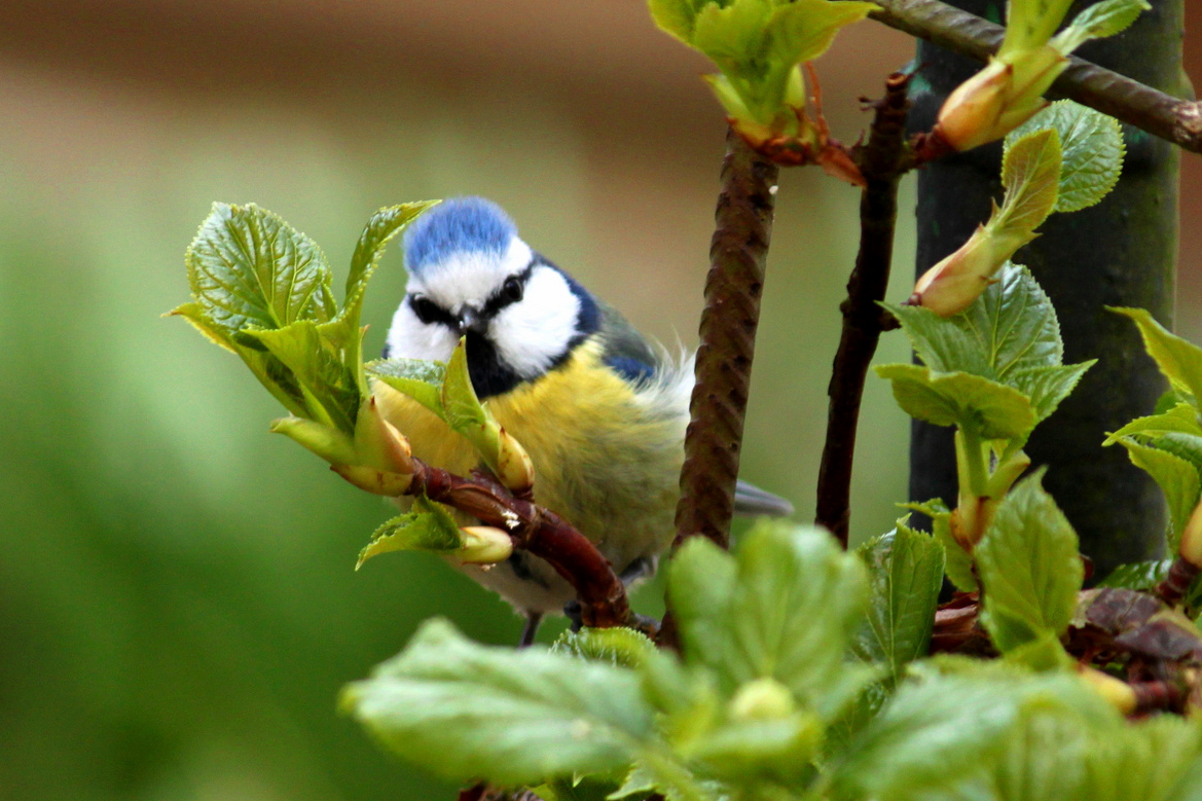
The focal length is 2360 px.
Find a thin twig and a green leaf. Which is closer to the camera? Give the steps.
Thin twig: at (863, 300), depth ≈ 44.5 cm
Green leaf: at (501, 711), depth ≈ 36.0 cm
Depths: 36.0 < 44.5
Closer: green leaf
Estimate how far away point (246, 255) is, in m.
0.447
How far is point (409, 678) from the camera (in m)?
0.363
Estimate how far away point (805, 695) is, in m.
0.353
